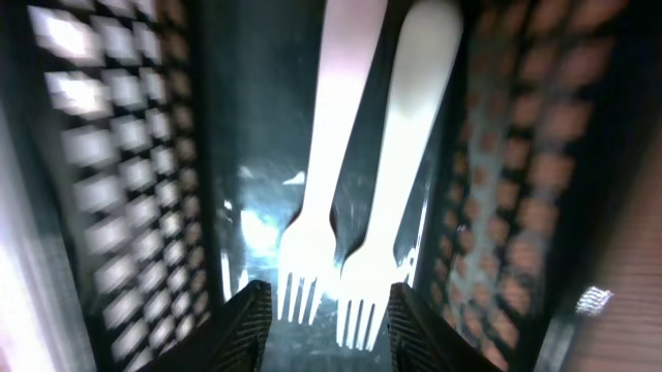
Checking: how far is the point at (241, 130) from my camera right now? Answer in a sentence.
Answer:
I'd say 14.6 cm.
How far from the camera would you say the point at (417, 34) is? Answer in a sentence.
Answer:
It's roughly 12.6 cm from the lens.
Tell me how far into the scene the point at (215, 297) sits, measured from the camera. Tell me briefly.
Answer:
Around 16.9 cm.
